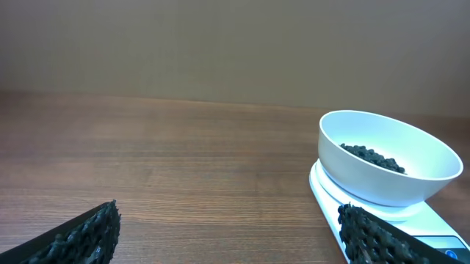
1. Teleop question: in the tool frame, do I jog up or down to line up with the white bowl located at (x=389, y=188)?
Down.
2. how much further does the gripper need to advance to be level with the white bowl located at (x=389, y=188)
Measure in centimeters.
13.5 cm.
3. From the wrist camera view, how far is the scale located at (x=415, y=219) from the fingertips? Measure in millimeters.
316 mm.
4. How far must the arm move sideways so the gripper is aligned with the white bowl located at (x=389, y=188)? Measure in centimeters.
Right by 16.9 cm.
